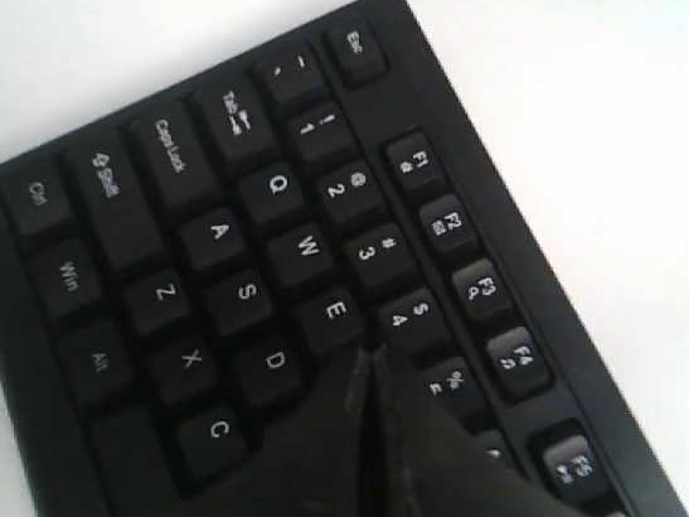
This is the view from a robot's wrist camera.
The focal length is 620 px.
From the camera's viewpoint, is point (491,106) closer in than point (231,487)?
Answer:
No.
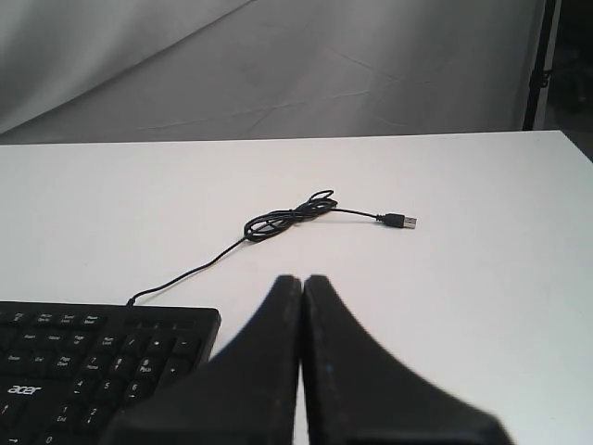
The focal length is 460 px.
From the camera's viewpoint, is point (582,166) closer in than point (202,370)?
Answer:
No.
